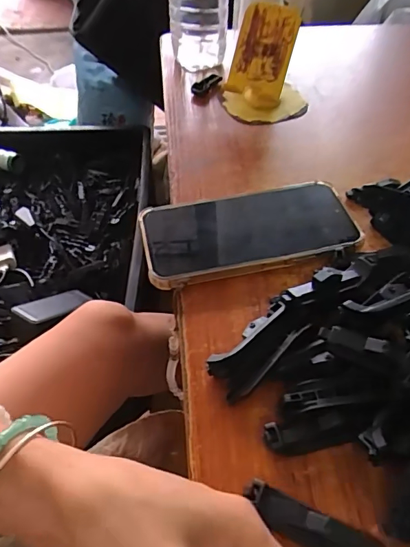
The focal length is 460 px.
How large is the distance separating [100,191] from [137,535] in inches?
33.24

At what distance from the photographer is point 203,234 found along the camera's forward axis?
36.4 centimetres

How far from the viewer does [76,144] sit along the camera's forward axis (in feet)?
3.287

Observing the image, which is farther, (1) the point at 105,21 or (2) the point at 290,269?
(1) the point at 105,21

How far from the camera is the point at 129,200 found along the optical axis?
917 millimetres

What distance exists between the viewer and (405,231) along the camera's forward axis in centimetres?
35.6

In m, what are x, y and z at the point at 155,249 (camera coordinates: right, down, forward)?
(-0.038, -0.018, 0.352)

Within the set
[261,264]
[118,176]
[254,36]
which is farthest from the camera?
[118,176]

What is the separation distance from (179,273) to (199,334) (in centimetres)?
4.8

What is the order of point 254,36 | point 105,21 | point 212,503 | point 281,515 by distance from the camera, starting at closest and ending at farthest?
point 212,503, point 281,515, point 254,36, point 105,21

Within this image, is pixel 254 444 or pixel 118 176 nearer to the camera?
pixel 254 444

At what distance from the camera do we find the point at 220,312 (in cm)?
32.7

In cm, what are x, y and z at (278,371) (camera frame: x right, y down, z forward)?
(4.6, 6.0, 28.4)

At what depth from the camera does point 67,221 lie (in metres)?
0.880

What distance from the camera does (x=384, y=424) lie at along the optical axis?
0.843 ft

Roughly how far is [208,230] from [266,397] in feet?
0.470

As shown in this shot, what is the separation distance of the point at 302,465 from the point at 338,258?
0.153m

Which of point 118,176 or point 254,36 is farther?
point 118,176

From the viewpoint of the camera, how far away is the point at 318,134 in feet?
1.567

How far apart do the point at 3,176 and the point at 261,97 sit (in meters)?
0.696

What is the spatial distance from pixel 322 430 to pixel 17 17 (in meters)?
2.500

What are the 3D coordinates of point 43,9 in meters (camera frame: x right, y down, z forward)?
(-0.790, -1.288, 2.245)

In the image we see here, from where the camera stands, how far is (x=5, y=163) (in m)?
0.977
